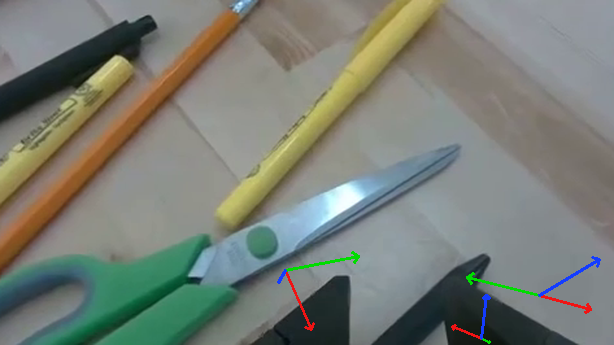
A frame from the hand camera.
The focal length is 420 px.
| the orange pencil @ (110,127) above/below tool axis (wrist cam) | up 0.033 metres |
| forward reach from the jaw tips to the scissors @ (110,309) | 0.015 metres |
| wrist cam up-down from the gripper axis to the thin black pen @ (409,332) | down 0.025 metres |
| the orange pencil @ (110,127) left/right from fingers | left 0.104 metres |
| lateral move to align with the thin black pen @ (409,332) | right 0.006 metres |
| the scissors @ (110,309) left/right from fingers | left 0.086 metres |
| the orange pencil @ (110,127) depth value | 0.159 metres |
